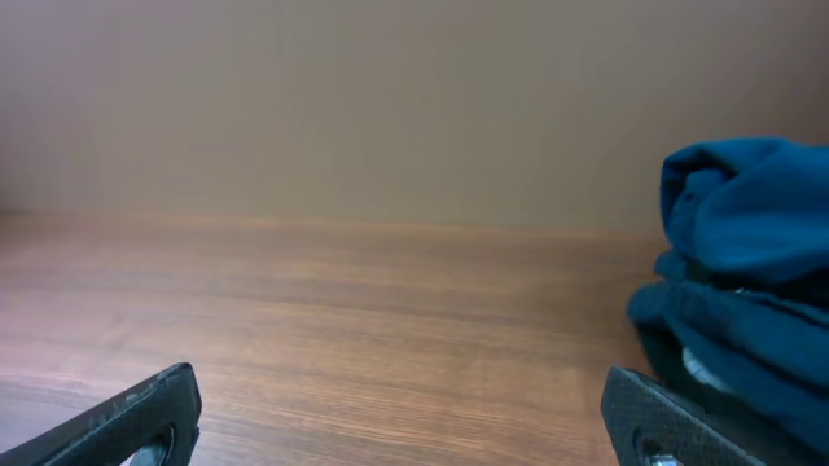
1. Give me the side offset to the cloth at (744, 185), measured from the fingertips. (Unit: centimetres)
right: 21.9
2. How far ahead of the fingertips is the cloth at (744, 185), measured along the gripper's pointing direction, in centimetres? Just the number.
19.3
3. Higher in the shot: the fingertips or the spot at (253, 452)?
the fingertips
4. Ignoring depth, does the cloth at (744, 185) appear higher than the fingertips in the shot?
yes
